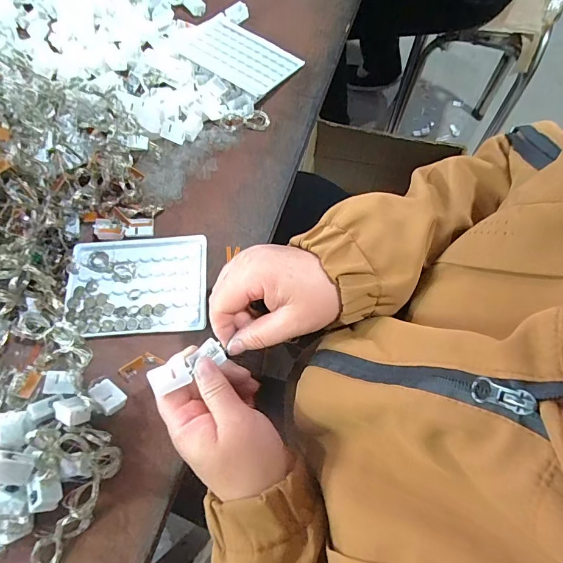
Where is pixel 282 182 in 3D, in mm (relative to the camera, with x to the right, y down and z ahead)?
(1, -107, 417)

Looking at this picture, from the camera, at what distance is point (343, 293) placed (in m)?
0.265

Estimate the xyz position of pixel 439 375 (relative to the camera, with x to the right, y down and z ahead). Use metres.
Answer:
(0.078, 0.046, 0.187)

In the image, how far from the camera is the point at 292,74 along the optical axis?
46.1cm

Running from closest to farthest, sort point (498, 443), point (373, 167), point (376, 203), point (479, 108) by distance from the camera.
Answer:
point (498, 443), point (376, 203), point (373, 167), point (479, 108)

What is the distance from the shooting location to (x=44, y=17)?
51.8cm

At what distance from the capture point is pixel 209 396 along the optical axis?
0.260 m

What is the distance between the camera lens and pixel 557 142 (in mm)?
261

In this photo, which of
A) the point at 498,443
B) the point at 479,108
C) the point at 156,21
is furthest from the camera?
the point at 479,108

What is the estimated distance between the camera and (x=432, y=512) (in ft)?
0.610

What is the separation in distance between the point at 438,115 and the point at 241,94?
3.870 feet

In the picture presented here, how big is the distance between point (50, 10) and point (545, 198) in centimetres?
63.4

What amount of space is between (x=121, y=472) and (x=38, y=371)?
11.4 cm

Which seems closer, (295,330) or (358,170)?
(295,330)

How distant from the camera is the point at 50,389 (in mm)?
331

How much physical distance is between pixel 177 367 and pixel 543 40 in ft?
3.647

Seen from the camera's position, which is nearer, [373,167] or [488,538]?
[488,538]

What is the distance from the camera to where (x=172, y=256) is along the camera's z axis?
1.237ft

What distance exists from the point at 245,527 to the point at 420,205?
25.0 centimetres

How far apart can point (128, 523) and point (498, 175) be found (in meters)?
0.404

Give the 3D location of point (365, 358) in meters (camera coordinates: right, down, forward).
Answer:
(0.055, 0.050, 0.249)

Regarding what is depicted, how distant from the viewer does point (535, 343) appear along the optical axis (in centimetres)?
16.1

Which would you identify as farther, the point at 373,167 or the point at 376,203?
the point at 373,167
